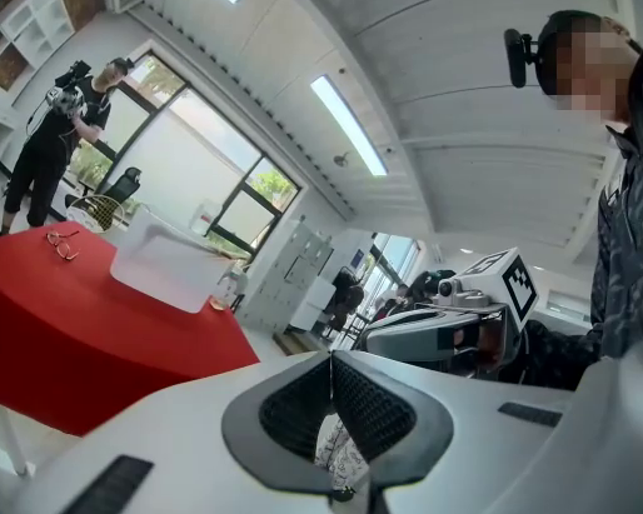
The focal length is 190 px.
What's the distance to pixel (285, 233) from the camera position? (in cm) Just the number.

282.5

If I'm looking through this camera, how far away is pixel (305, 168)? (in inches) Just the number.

113.5

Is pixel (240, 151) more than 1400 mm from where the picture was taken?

yes

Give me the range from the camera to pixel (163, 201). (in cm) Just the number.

214.3

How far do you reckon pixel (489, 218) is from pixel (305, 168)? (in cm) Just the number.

277.7

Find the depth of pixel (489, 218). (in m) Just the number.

1.826

